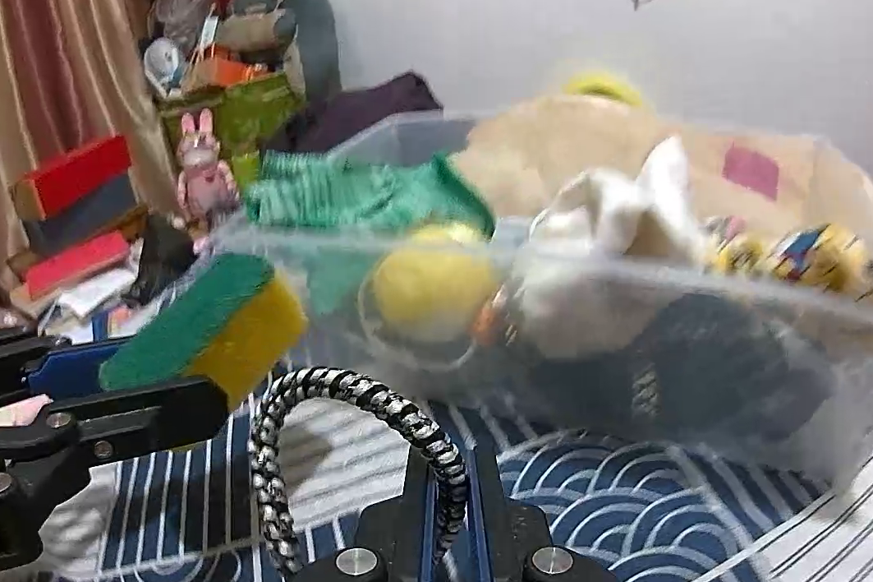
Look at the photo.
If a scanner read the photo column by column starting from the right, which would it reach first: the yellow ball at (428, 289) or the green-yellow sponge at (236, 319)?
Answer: the yellow ball
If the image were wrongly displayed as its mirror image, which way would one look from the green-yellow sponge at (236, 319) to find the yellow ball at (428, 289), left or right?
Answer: left
